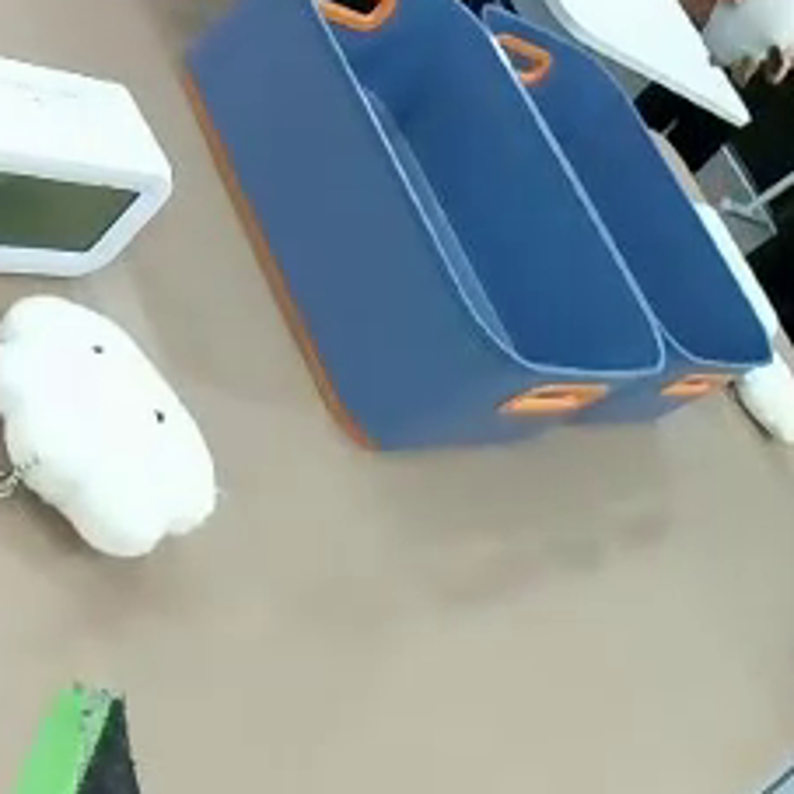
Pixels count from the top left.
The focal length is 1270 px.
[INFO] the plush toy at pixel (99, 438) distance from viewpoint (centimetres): 41.0
